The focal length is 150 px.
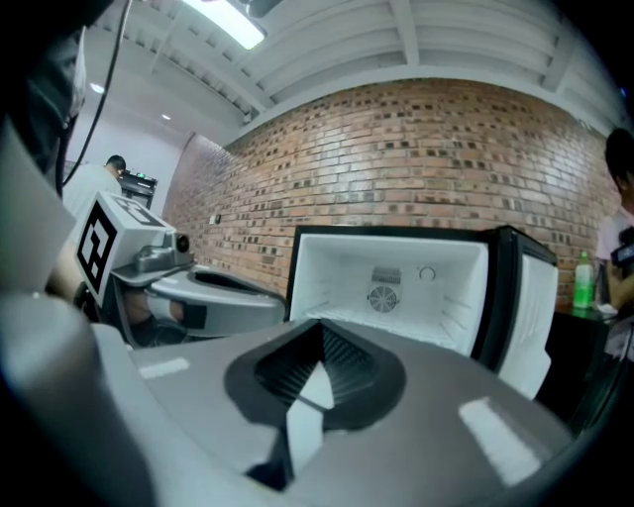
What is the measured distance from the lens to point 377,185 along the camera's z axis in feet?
2.17

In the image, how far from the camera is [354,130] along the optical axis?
2.491 feet

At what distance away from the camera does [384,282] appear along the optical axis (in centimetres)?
43.7

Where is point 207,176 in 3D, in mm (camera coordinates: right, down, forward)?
(-1636, -1057, 1793)

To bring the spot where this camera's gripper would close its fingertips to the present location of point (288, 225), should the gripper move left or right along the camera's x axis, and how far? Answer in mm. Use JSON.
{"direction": "left", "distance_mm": 170}

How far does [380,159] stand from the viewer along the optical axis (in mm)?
667

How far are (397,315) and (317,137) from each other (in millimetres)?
1104

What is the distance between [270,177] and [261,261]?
2.062 feet

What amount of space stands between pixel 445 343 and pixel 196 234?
2.39 m

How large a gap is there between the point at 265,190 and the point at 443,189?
3.565ft

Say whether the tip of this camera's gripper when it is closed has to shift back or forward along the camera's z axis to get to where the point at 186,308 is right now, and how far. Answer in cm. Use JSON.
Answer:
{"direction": "back", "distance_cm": 3.2}

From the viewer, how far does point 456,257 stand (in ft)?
0.84

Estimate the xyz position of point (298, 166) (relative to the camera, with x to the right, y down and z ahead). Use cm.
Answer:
(-12.9, -54.1, 92.0)

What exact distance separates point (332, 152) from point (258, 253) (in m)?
0.81

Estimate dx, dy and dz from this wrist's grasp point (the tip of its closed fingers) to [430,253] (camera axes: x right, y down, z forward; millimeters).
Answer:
(249, -42, 172)

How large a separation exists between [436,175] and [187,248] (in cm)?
85.0

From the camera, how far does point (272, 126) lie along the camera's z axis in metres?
1.17

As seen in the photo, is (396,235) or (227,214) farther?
(227,214)

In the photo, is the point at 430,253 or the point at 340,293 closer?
the point at 430,253

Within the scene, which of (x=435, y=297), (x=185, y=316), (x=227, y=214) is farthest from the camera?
(x=227, y=214)

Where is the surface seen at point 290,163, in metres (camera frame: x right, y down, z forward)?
(-0.191, -0.590, 0.957)

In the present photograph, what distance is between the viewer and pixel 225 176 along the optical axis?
145.4 centimetres

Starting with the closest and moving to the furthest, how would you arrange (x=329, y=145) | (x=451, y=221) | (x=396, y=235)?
(x=396, y=235) → (x=451, y=221) → (x=329, y=145)

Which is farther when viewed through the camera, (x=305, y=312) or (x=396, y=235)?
(x=305, y=312)

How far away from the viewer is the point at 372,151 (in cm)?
69.1

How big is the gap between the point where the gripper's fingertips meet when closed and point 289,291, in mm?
261

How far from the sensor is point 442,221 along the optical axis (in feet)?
1.68
